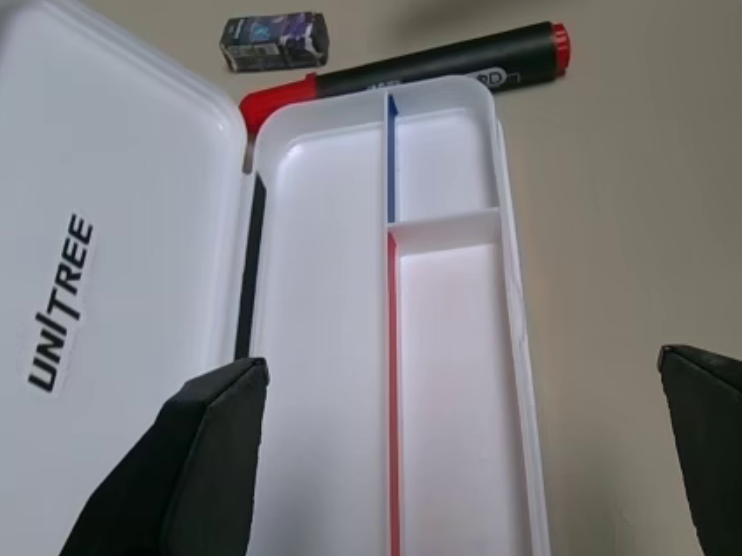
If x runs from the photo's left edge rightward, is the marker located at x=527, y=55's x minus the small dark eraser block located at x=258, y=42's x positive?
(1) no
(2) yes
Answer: 2
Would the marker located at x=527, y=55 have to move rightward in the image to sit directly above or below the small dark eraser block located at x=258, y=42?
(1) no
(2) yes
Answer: 1
